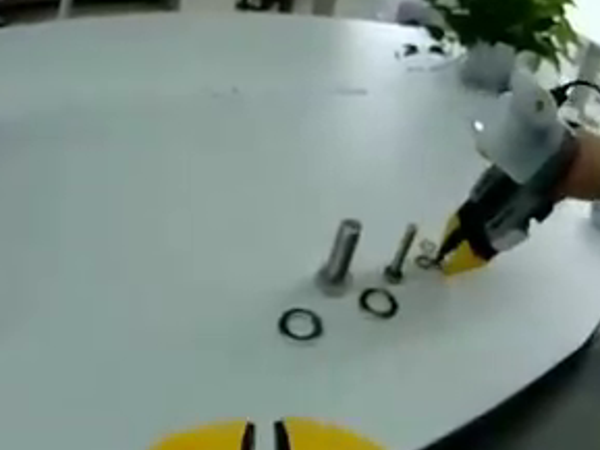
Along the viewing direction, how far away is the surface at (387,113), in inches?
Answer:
Roughly 28.8 in.
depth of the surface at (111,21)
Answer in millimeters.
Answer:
Roughly 970 mm.
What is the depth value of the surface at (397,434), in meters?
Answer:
Roughly 0.286 m.
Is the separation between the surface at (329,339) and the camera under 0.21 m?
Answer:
Nope.
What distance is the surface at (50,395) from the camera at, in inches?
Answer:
Roughly 10.0 in.
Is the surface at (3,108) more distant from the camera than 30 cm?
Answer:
Yep.
